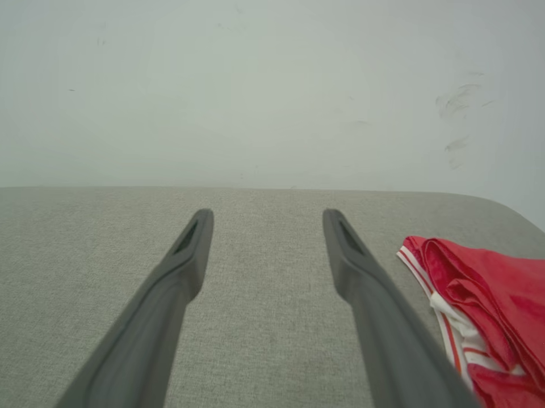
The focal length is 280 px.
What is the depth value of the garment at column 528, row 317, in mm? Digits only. 194
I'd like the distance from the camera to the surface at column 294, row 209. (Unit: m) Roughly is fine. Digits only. 0.40
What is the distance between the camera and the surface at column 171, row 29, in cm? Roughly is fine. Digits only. 55
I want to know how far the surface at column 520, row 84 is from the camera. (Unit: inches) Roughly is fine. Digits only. 21
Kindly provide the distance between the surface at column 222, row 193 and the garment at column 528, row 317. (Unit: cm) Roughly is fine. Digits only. 39
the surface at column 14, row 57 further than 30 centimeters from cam yes
